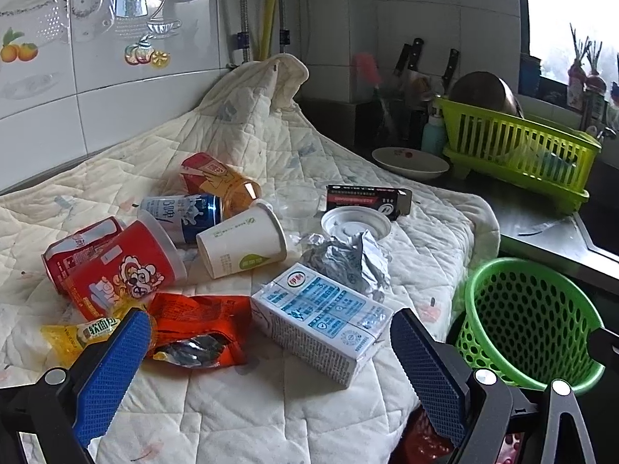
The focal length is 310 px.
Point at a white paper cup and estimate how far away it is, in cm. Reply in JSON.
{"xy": [247, 242], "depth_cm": 32.5}
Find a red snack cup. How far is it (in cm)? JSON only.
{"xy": [141, 262], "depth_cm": 27.8}
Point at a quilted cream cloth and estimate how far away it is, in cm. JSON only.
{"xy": [258, 457], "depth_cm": 16.9}
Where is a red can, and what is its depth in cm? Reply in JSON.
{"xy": [76, 248], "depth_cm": 30.0}
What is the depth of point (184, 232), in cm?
38.4
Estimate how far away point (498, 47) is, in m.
0.619
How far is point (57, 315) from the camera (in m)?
0.282
